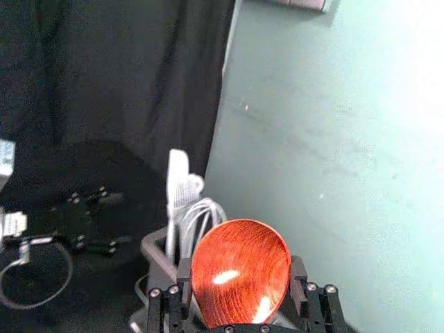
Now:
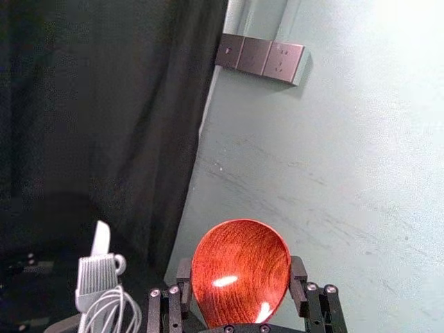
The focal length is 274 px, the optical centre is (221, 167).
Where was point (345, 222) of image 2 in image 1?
[373, 149]
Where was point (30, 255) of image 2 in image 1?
[101, 188]
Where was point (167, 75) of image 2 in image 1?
[187, 12]
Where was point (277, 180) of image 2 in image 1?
[304, 114]
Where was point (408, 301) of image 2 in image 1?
[431, 216]
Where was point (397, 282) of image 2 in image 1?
[421, 200]
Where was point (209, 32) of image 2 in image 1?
out of view
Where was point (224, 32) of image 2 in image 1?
out of view
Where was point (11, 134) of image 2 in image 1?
[45, 84]
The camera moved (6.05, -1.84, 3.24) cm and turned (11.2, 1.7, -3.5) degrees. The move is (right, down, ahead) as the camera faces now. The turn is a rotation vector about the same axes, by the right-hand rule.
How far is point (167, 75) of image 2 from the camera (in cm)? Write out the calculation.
Same point in image 1: (187, 12)
Lens distortion: small
Without the rotation = (187, 12) rotated by (-11.2, -1.7, 3.5) degrees = (189, 74)
Shift in x = 189 - 167 = 22 px
Pixels from centre = 189 - 221 = -32 px
Depth = (focal length * move right - pixels from centre * move ahead) / shift = (274 * 6.05 - (-32) * 3.24) / 22 = (1657.7 - (-103.68)) / 22 = 1761.38 / 22 = 80.1 cm
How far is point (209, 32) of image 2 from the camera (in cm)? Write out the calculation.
Same point in image 1: out of view, so can't triangulate
Estimated depth ≈ 76.6 cm
